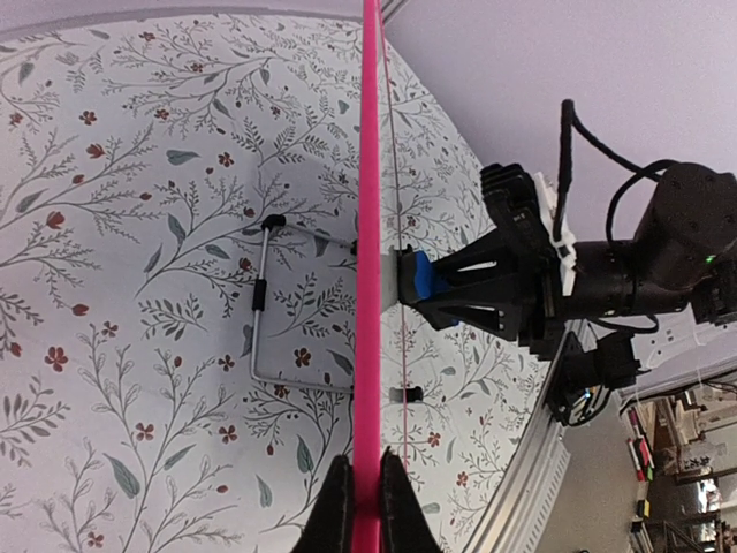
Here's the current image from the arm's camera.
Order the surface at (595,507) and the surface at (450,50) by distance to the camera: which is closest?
the surface at (595,507)

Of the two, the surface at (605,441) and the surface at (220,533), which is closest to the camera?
the surface at (220,533)

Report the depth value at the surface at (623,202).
around 0.608 m

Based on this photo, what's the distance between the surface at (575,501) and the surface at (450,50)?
around 0.853 m

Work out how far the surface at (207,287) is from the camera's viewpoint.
around 0.297 m

